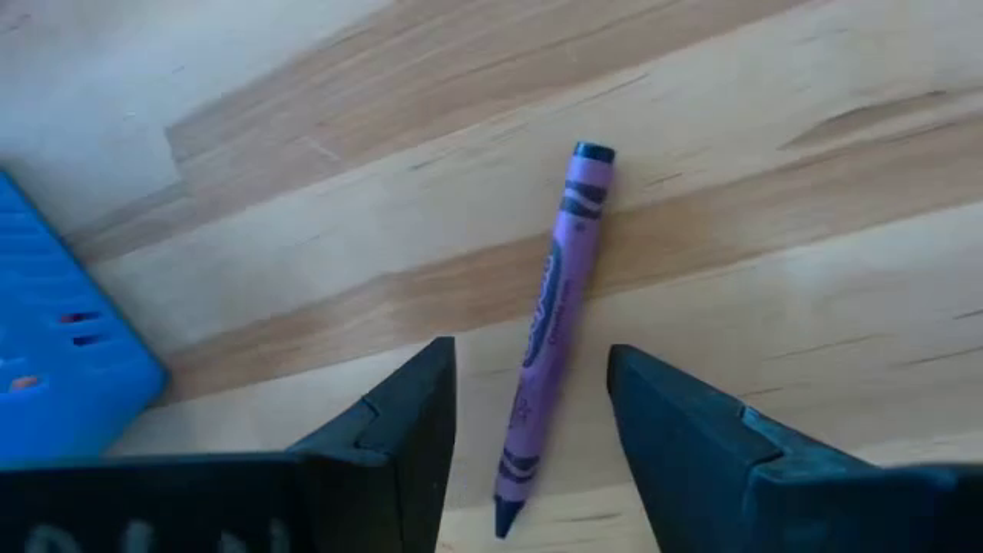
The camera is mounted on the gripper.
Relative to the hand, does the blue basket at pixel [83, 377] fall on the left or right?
I'd say left.
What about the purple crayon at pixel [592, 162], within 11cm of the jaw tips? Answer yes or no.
yes
